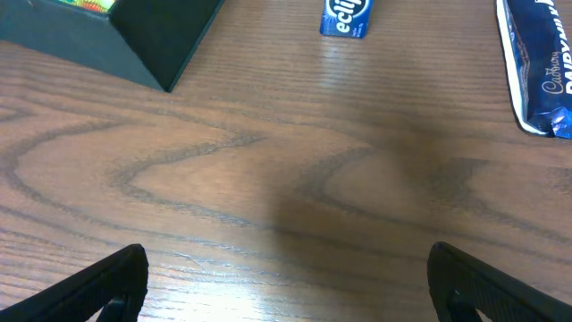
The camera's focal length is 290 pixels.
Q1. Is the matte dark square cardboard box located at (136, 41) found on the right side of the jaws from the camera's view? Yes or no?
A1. no

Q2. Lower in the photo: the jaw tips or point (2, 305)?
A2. In the photo, point (2, 305) appears lower than the jaw tips.

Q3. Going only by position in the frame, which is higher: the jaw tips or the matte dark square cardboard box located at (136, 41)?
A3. In the frame, the matte dark square cardboard box located at (136, 41) appears higher than the jaw tips.

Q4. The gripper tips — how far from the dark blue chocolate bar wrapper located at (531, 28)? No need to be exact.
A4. From the fingertips, the distance to the dark blue chocolate bar wrapper located at (531, 28) comes to 26cm.

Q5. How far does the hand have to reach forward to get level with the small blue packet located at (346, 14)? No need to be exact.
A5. For the fingertips to be even with the small blue packet located at (346, 14), the arm must advance 18cm.

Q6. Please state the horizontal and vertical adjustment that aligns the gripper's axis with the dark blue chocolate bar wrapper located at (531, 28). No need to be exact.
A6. In the gripper's own frame, pointing the fingers straight at the dark blue chocolate bar wrapper located at (531, 28) calls for a shift of 18cm right and 7cm up.

